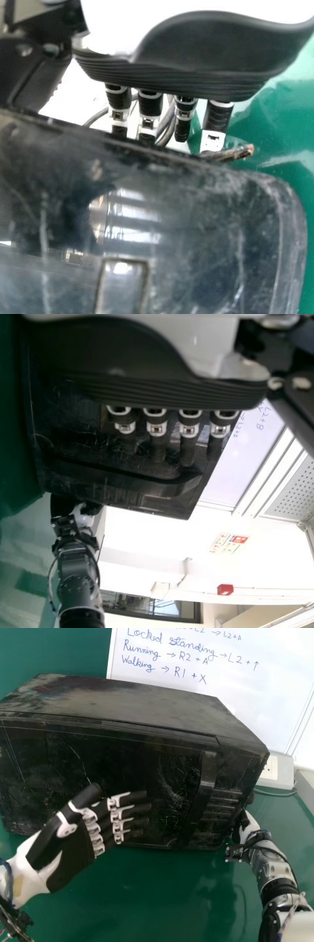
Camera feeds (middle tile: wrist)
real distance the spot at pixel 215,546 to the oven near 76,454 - 89.7cm
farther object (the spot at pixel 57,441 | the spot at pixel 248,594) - the spot at pixel 248,594
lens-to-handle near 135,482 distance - 30.7cm
